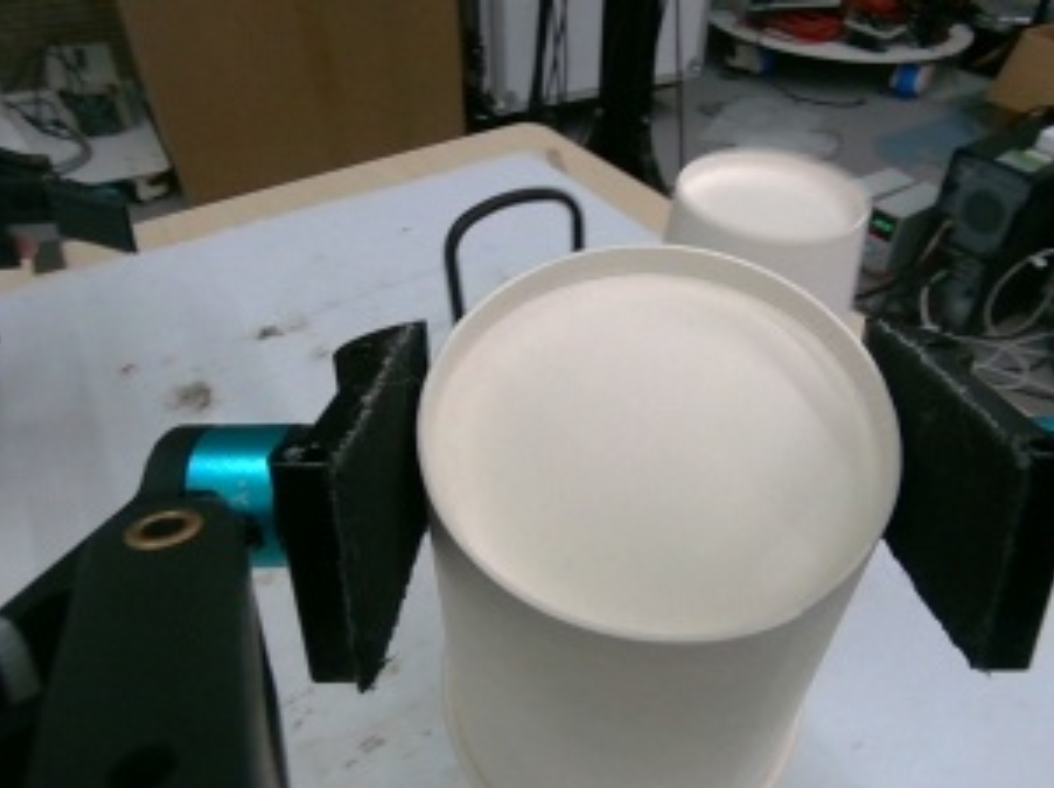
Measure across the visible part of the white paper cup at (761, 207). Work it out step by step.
Real span: about 5.4 cm
Endpoints: (681, 172), (860, 251)
Span in the image = sqrt((860 - 681)^2 + (251 - 172)^2) = 196 px
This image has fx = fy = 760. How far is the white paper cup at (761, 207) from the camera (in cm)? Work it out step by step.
Distance from the camera = focal length * real span / span in the image = 760 * 5.4 / 196 = 20.9 cm
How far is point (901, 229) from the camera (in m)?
1.680
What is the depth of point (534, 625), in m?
0.082
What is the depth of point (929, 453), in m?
0.092
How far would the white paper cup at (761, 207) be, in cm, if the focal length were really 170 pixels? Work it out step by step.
Distance from the camera = focal length * real span / span in the image = 170 * 5.4 / 196 = 4.7 cm
